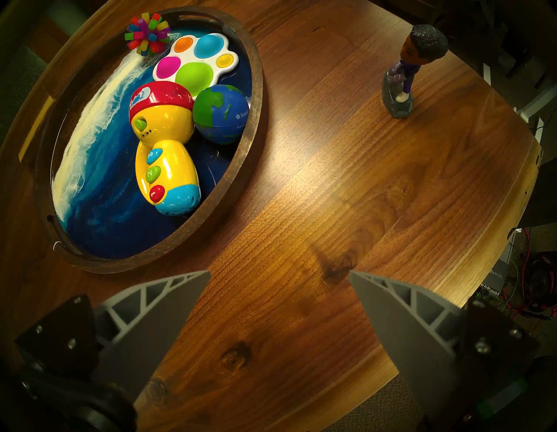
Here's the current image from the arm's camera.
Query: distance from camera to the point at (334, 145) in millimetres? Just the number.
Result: 259
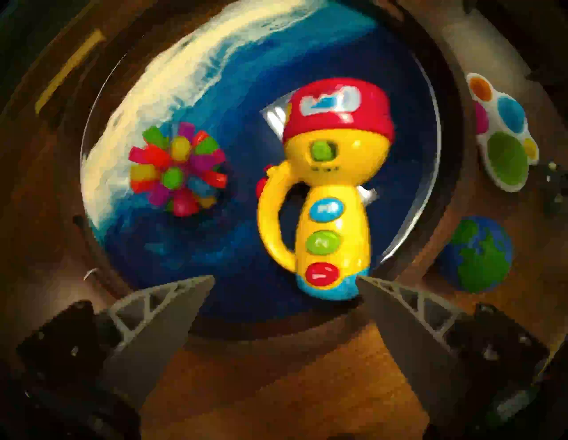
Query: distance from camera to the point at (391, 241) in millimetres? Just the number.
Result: 184
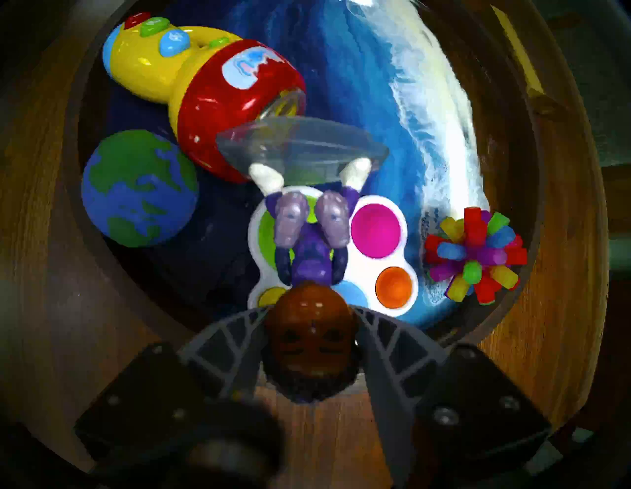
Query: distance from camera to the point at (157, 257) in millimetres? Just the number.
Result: 158
